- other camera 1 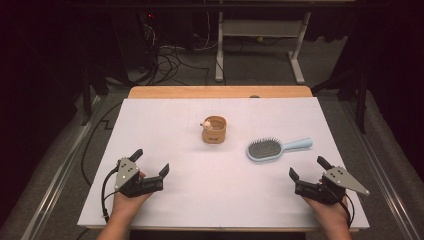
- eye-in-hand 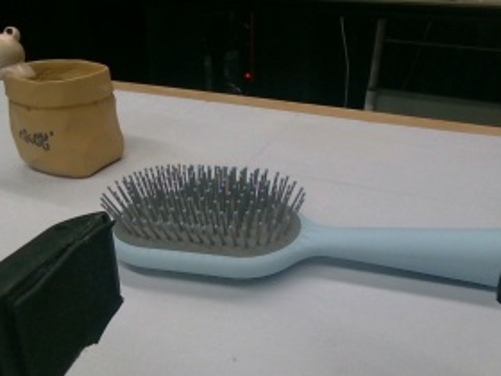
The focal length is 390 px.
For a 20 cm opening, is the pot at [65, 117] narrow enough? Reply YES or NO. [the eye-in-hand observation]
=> YES.
